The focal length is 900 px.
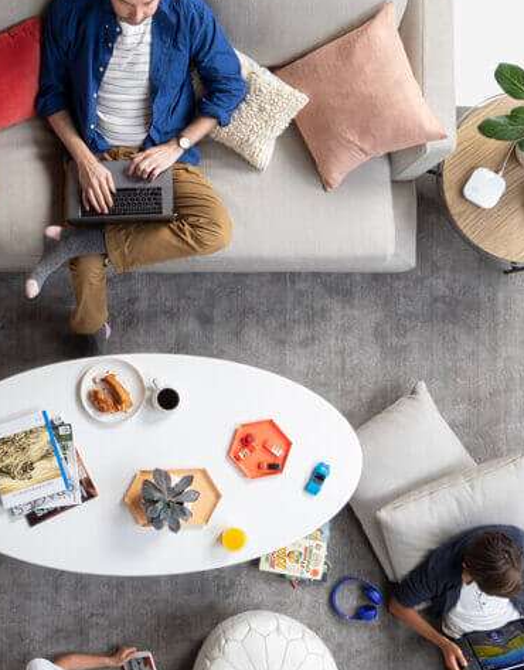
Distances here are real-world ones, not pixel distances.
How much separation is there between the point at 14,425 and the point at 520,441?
65.9 inches

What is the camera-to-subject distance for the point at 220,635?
2.72 meters

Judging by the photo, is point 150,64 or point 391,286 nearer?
point 150,64

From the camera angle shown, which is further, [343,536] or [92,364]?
[343,536]

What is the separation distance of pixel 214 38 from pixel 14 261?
896 mm

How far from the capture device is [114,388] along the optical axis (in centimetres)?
249

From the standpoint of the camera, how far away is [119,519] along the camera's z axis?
8.09 ft

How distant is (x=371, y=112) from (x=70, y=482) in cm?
135

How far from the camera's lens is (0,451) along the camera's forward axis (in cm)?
246

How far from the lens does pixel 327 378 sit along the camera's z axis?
3.06 m

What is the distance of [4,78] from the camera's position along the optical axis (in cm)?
261

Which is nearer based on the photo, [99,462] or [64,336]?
[99,462]

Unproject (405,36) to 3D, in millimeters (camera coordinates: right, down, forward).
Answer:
(433, -899, 2748)

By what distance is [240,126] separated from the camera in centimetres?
270

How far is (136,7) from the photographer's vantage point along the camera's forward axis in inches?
91.7

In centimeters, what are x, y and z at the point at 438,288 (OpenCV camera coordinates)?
(61, -16, 312)

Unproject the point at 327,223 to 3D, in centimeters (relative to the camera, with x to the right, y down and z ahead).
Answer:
(20, -34, 275)

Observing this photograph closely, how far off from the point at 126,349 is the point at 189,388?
610mm

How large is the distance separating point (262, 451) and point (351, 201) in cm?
82

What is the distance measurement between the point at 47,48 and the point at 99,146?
0.99ft

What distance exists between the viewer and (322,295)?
10.2 ft
